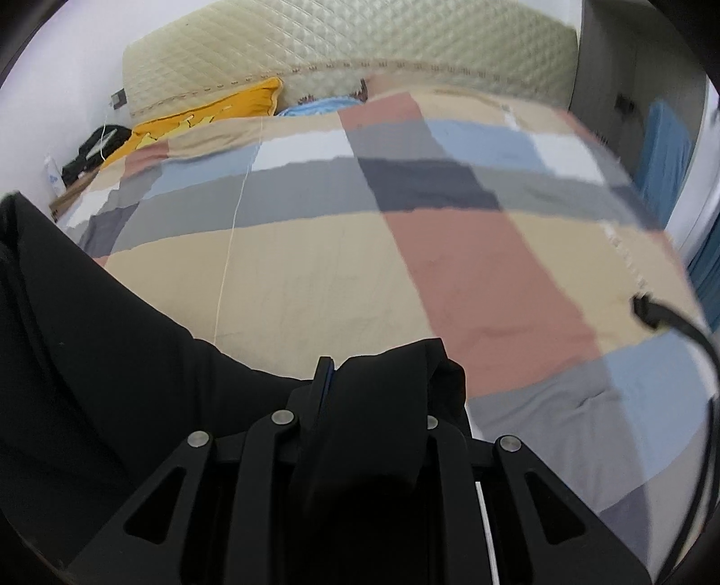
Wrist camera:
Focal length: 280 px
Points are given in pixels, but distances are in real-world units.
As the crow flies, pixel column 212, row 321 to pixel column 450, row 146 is 489 millimeters.
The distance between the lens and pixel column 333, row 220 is 319 millimeters.
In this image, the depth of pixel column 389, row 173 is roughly 387 millimeters.
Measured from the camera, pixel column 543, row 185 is 390 millimeters away.
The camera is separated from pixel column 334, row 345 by 218 millimeters.
